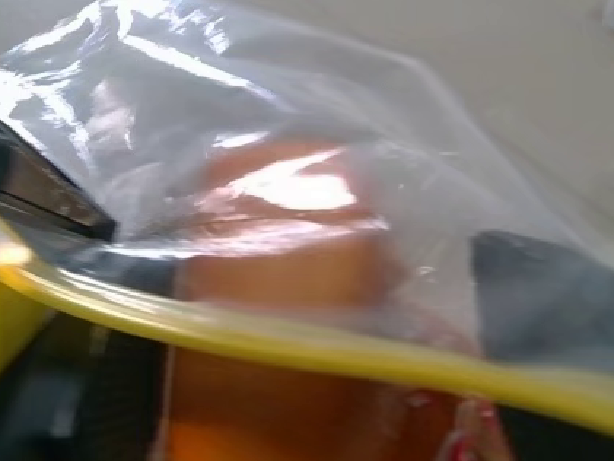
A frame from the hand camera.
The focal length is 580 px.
How far does the camera sit from the spot at <264, 448>?
[A] 4.9 inches
[B] 3.5 inches
[C] 2.5 inches
[D] 1.8 inches
[B] 3.5 inches
How far does the camera sit from the spot at <578, 388>?
[A] 1.5 inches
[B] 0.8 inches
[C] 2.8 inches
[D] 0.5 inches
[C] 2.8 inches
How far does the camera sit from the spot at <546, 174>?
[A] 5.0 inches
[B] 8.8 inches
[C] 15.4 inches
[D] 2.8 inches
[B] 8.8 inches
How far does the camera sit from the spot at <187, 391>?
[A] 3.3 inches
[B] 1.9 inches
[A] 3.3 inches
How far does the camera sit from the spot at <108, 352>?
[A] 5.2 inches
[B] 2.5 inches
[B] 2.5 inches
How far does the camera sit from the spot at <312, 454>?
[A] 3.6 inches
[B] 2.5 inches
[C] 1.7 inches
[A] 3.6 inches
What depth does the camera see the spot at <496, 384> at?
[A] 2.7 inches
[B] 4.6 inches
[A] 2.7 inches
